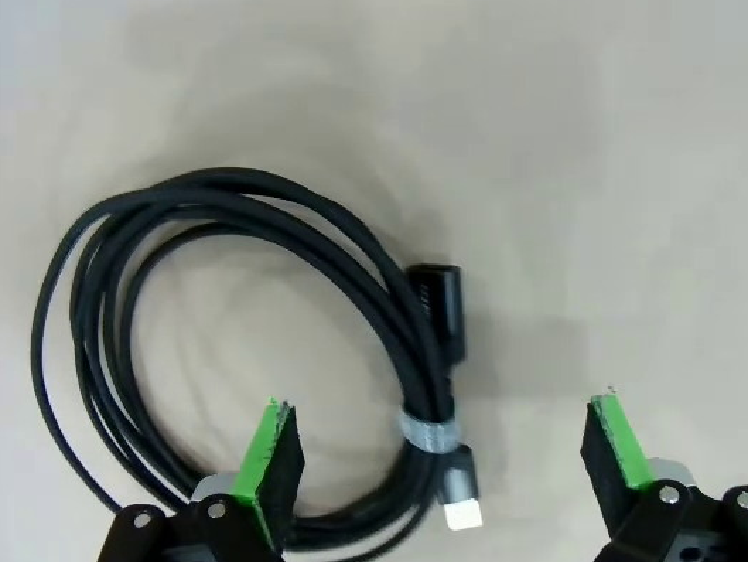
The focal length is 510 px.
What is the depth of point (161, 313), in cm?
17.0
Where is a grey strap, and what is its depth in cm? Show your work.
Location: (433, 438)
Edges: (400, 427), (459, 438)
Size in the image = sqrt((459 - 400)**2 + (438 - 427)**2) = 60 px
Actual size ~ 1.8 cm
Depth = focal length * actual size / size in the image = 510 * 1.8 / 60 = 15.3 cm
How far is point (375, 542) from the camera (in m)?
0.193
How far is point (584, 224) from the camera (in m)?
0.155
